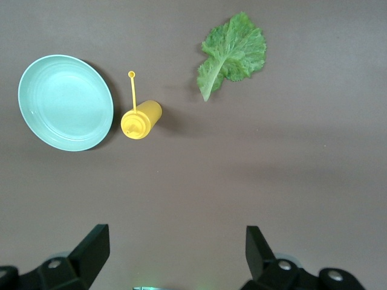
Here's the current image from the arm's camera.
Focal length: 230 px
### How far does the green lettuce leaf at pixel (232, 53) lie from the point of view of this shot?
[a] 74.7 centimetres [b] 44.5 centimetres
b

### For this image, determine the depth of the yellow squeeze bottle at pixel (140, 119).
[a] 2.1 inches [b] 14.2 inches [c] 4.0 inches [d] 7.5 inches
b

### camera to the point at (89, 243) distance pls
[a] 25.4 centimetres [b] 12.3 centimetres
b

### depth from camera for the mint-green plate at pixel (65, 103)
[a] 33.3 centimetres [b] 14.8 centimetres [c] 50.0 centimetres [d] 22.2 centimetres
c

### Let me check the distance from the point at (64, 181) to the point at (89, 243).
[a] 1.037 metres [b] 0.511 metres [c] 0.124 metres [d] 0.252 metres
b

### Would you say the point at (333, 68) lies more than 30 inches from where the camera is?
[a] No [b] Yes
a

